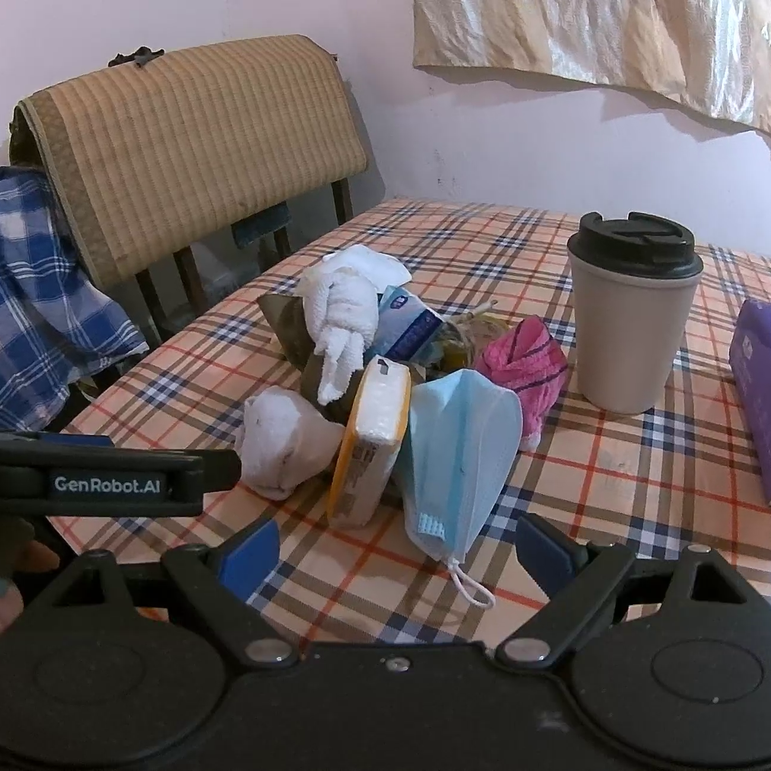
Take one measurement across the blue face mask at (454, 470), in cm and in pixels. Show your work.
Physical span ≈ 9.4 cm
Opposite edges: (440, 561), (470, 369)
Apparent span = √((470 − 440)² + (561 − 369)²) = 194 px
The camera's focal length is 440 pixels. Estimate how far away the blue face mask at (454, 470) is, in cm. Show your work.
Depth = focal length × physical span / apparent span = 440 × 9.4 / 194 = 21.3 cm
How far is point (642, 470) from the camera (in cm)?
23.8
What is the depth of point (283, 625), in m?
0.195
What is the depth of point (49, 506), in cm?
10.3
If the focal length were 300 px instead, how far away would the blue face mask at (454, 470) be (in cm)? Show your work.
Depth = focal length × physical span / apparent span = 300 × 9.4 / 194 = 14.5 cm
